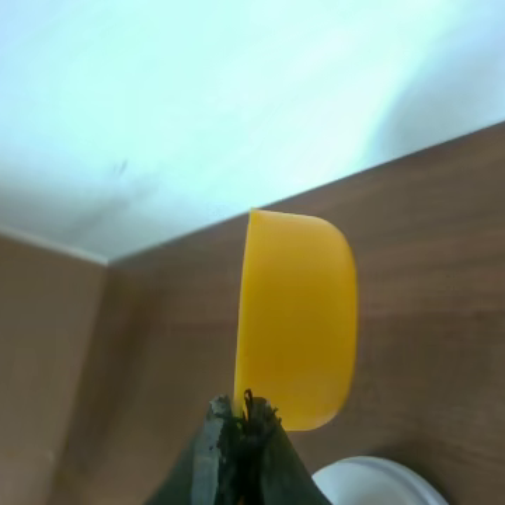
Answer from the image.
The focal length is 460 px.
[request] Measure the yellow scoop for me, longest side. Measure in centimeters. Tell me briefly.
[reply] Probably 6.0 centimeters.
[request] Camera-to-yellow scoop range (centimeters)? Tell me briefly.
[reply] About 11.3 centimeters.
